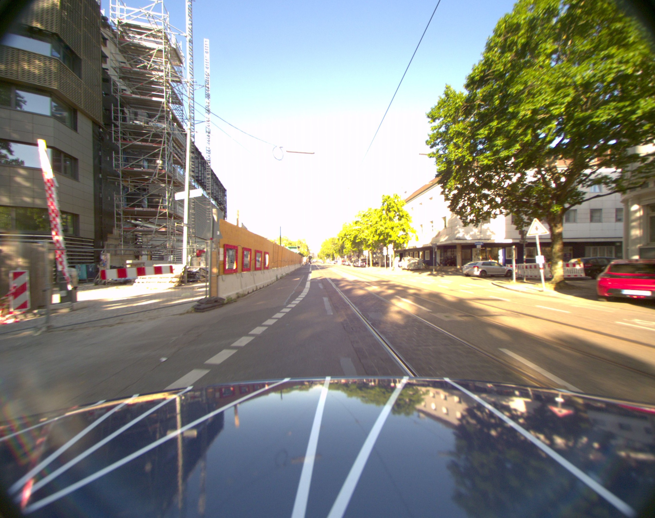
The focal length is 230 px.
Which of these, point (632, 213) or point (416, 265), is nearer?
point (632, 213)

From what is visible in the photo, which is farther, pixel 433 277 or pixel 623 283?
pixel 433 277

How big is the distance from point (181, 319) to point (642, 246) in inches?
832

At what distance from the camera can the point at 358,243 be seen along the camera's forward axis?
49.5 m

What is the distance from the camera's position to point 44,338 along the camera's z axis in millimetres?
5017

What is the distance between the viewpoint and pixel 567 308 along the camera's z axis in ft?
27.1

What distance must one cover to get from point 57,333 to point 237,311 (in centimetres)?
401

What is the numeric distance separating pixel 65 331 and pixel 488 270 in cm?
2366

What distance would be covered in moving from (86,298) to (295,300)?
924 cm

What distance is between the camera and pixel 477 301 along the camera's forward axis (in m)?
9.64

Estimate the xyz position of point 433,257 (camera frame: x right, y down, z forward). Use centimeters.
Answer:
(1423, -56, 3141)

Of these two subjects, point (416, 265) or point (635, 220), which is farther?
point (416, 265)

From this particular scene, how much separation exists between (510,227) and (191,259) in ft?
103

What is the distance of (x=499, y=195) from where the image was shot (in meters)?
14.7

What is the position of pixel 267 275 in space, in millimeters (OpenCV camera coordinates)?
(-4028, 898, 15166)

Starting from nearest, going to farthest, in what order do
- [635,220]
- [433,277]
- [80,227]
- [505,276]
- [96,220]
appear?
[635,220], [80,227], [96,220], [505,276], [433,277]

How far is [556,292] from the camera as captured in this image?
34.6 ft

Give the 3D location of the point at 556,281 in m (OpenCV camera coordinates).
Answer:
(10.87, 0.95, 11.00)

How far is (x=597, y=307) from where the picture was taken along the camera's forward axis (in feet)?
26.9

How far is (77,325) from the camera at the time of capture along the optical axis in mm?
5993

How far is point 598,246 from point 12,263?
1661 inches

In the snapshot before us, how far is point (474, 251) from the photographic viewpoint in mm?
27507

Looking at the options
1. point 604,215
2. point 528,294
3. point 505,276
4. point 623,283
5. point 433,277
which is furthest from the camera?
point 604,215
